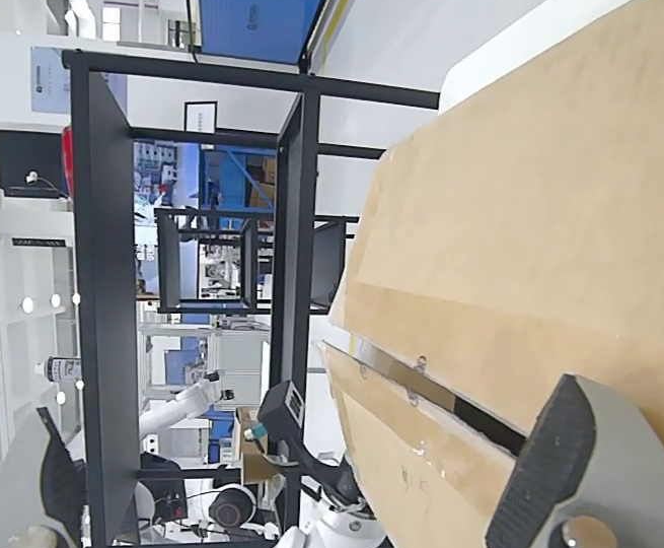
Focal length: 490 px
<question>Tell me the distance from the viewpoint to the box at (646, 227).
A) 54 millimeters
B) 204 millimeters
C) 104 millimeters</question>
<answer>C)</answer>
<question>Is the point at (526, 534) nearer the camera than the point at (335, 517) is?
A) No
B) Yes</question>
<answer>B)</answer>
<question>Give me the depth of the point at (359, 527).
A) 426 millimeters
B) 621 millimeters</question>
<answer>A)</answer>
